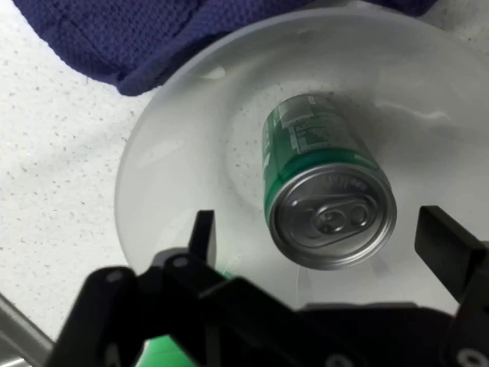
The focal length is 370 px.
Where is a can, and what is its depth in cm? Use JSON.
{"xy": [330, 201], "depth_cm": 15.8}
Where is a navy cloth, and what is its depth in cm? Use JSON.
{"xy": [125, 40], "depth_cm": 22.3}
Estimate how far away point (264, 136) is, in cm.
23.0
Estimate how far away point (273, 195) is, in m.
0.158
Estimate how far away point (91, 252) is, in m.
0.310
